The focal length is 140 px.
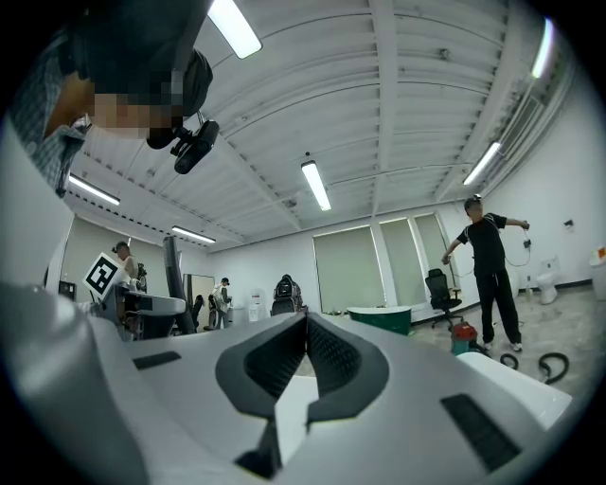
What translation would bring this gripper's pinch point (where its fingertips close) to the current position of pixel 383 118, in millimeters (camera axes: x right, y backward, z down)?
(927, -1118, -1491)

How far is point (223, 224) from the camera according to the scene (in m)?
3.399

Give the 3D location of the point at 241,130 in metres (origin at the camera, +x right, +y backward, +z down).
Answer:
(-0.764, -1.370, -1.344)

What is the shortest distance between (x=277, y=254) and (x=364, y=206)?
103.37 inches

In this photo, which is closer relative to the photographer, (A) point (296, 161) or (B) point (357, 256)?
(A) point (296, 161)

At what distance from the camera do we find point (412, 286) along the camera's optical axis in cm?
272.0

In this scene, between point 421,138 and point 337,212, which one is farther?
point 337,212

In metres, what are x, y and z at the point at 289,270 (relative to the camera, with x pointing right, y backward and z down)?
(-0.429, -3.740, 0.773)

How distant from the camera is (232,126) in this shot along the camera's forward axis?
129.1cm

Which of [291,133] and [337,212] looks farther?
[337,212]

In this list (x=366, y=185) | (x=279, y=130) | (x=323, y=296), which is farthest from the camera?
(x=323, y=296)

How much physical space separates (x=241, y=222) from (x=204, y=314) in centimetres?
293.4

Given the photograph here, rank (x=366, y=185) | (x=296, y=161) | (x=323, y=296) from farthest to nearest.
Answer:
(x=323, y=296), (x=366, y=185), (x=296, y=161)

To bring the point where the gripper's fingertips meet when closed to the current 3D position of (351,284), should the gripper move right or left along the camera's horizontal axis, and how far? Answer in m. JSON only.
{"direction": "right", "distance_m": 1.126}

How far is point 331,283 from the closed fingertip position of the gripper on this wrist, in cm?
351.3

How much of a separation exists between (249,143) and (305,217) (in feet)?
7.248

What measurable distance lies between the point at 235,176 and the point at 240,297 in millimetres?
3450

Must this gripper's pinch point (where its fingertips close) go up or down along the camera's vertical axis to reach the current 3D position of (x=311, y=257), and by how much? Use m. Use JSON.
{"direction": "down", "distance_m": 0.352}

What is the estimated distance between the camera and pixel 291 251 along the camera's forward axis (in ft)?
12.735

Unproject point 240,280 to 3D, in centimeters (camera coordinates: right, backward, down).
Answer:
(-198.7, -409.0, 121.5)

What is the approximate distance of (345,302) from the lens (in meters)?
3.182

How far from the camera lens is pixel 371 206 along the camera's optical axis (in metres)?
3.236

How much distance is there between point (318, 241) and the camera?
12.568ft

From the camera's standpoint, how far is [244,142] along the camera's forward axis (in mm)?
1539

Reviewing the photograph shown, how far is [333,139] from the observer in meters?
1.655

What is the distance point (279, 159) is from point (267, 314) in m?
3.629

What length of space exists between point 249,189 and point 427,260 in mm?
4104
